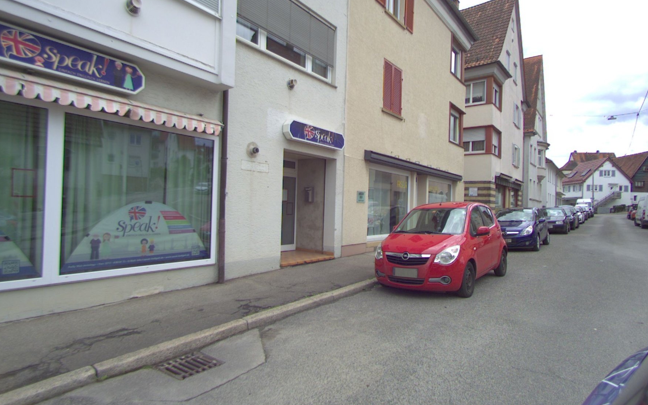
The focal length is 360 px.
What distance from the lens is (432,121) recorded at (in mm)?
14054

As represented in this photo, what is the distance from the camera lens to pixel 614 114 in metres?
24.0

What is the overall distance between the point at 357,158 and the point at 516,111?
69.9ft

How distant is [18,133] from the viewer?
4.34 m

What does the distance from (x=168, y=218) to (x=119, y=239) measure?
2.53 ft

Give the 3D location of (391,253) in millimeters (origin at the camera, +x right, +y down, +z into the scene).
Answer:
(1188, 872, 6461)

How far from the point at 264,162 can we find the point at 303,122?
4.25 ft

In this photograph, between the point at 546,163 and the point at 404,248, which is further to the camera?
the point at 546,163

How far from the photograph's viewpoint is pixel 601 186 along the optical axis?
2670 inches

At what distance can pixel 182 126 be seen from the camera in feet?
18.7

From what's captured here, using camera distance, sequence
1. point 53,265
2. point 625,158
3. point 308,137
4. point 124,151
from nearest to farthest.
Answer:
point 53,265 < point 124,151 < point 308,137 < point 625,158

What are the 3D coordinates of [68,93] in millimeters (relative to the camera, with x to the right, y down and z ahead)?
(-3097, -1270, 4378)

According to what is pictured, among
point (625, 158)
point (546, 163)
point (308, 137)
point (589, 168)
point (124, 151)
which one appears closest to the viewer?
point (124, 151)

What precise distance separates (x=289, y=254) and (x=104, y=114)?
5.19 metres

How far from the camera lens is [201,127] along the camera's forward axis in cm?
581

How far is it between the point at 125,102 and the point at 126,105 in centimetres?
7

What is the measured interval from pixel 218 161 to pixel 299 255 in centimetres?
333

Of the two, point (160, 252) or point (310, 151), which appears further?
point (310, 151)

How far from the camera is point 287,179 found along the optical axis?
1027 cm

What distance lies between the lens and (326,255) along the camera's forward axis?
8.92 m

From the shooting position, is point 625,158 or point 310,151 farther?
point 625,158

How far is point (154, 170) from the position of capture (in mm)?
5692

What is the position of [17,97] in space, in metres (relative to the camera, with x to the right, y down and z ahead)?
(-3.56, -1.17, 4.19)
